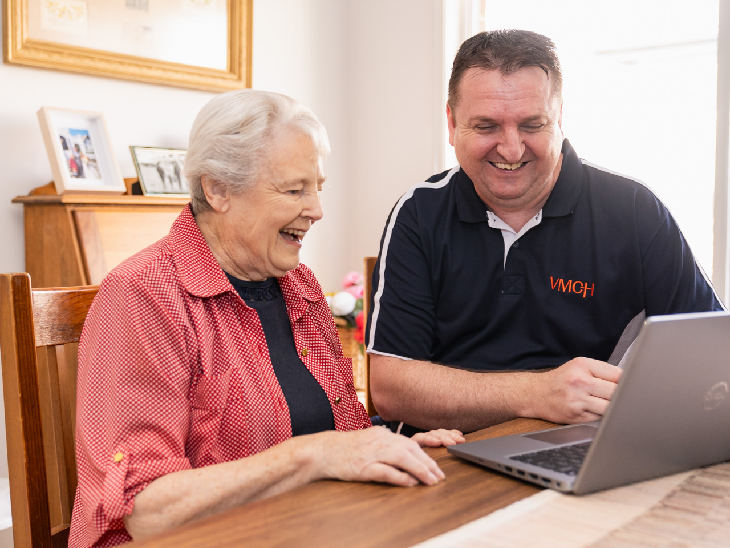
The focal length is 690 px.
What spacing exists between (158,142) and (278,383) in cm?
180

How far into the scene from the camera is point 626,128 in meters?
2.70

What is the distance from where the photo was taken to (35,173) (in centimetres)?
234

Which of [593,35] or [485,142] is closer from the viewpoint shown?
[485,142]

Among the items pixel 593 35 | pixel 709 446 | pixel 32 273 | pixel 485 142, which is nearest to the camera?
pixel 709 446

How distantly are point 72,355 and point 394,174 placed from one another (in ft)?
7.92

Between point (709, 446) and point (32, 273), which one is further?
point (32, 273)

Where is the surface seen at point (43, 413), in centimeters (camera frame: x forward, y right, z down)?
(116, -54, 23)

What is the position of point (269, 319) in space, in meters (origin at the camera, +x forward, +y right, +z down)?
(1.28, -0.18, 0.08)

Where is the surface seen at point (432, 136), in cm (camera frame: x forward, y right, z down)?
(322, 32, -64)

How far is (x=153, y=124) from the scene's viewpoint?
106 inches

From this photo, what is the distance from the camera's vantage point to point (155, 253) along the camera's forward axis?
111cm

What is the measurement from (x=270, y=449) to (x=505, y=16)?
2.66 m

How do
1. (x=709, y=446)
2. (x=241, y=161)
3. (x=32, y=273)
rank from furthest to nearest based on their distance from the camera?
1. (x=32, y=273)
2. (x=241, y=161)
3. (x=709, y=446)

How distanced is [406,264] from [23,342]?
2.57ft

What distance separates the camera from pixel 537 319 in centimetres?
147

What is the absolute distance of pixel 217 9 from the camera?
2.90 m

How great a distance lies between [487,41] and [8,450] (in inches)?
46.2

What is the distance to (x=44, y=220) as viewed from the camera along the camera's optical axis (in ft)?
7.25

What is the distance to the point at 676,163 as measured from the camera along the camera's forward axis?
101 inches

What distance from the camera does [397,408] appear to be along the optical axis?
4.54 ft

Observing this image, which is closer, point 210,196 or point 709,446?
point 709,446

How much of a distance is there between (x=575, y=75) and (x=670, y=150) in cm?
53
